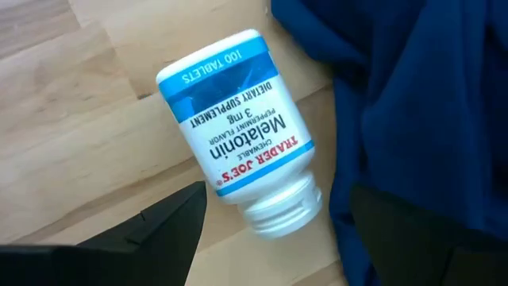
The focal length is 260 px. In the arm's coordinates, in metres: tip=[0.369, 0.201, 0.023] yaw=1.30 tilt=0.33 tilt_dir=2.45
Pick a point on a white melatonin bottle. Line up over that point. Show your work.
White melatonin bottle: pixel (242, 130)
Where the gripper would land: (279, 190)
Offset right in the picture ≈ -0.016 m
Offset up in the picture ≈ 0.025 m
Picture right, in the arm's axes = (cos(yaw), sin(yaw)) = (cos(1.30), sin(1.30)) = (0.267, 0.964)
Picture up, in the arm's axes = (-sin(yaw), cos(yaw)) = (-0.964, 0.267)
Move = offset right × picture right + offset up × picture up = -0.016 × (0.267, 0.964) + 0.025 × (-0.964, 0.267) = (-0.028, -0.009) m
Target = tip + move = (0.369, 0.201) + (-0.028, -0.009) = (0.341, 0.192) m
Length of the move = √((-0.028)² + (-0.009)²) = 0.029 m
Lined up to begin with (within 0.02 m)? 0.029 ≥ 0.02, so no
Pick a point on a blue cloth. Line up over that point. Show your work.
Blue cloth: pixel (421, 103)
Where the gripper would land: (279, 190)
Offset right in the picture ≈ 0.047 m
Offset up in the picture ≈ 0.035 m
Picture right, in the arm's axes = (cos(yaw), sin(yaw)) = (cos(1.30), sin(1.30)) = (0.267, 0.964)
Picture up, in the arm's axes = (-sin(yaw), cos(yaw)) = (-0.964, 0.267)
Move = offset right × picture right + offset up × picture up = 0.047 × (0.267, 0.964) + 0.035 × (-0.964, 0.267) = (-0.021, 0.055) m
Target = tip + move = (0.369, 0.201) + (-0.021, 0.055) = (0.348, 0.256) m
Length of the move = √((-0.021)² + 0.055²) = 0.059 m
Lined up to begin with (within 0.02 m)? 0.059 ≥ 0.02, so no
